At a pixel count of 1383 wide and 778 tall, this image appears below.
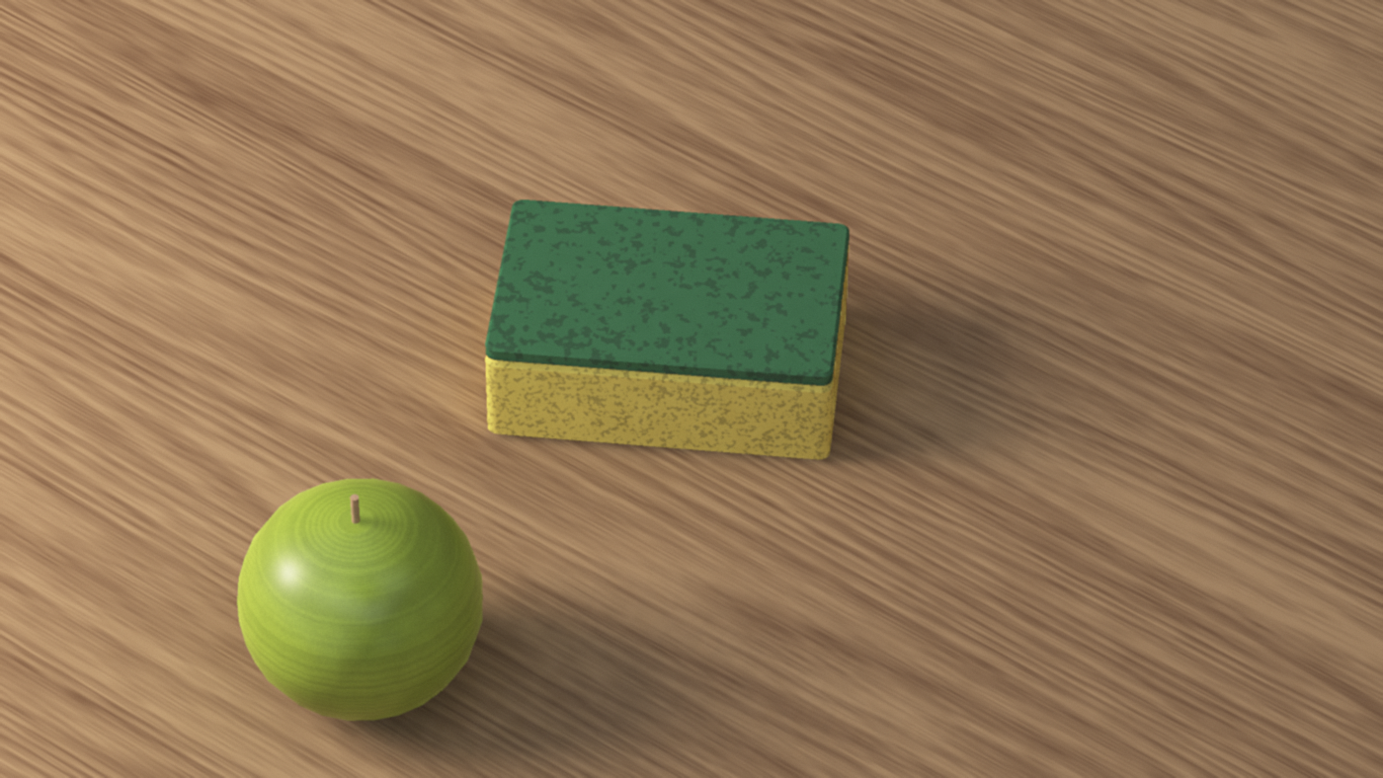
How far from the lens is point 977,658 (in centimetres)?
145.3

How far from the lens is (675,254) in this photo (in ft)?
5.002

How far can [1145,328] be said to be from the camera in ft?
5.119

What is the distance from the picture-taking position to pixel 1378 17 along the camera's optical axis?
1677 mm

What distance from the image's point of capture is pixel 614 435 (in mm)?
1514

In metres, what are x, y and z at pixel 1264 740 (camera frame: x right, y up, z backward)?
(0.177, -0.108, -1.430)

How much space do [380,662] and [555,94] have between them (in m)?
0.317

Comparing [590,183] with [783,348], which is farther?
[590,183]

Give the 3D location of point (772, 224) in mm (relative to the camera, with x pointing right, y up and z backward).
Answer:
(27, 54, -1535)

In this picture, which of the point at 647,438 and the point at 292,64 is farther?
the point at 292,64

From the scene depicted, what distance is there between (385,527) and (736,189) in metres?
0.262

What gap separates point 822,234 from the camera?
153.2 centimetres

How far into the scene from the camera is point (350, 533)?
4.573 feet

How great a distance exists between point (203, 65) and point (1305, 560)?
441 mm

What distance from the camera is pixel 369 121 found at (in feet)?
5.353

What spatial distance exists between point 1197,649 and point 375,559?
0.866 ft
